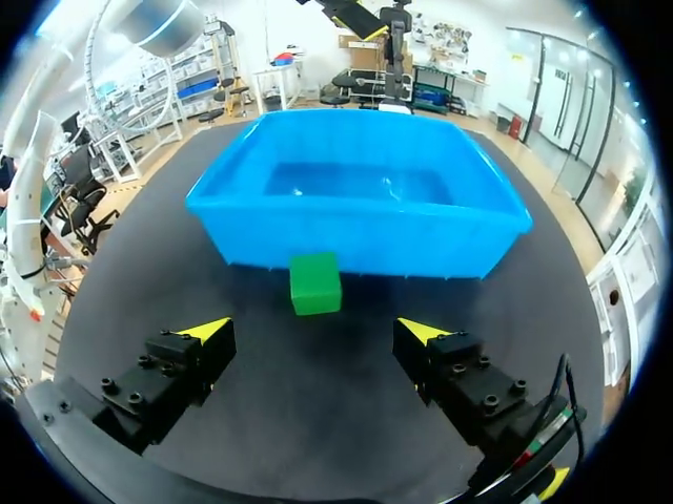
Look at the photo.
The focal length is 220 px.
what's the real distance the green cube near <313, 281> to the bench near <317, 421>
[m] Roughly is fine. 0.09 metres.
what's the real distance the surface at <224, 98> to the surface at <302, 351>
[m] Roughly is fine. 2.60 metres.
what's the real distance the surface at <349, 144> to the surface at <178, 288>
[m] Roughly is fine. 0.23 metres.
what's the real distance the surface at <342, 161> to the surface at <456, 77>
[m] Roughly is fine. 3.75 metres.
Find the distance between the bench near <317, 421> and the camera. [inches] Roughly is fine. 4 inches.
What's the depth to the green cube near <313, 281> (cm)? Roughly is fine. 13 centimetres.
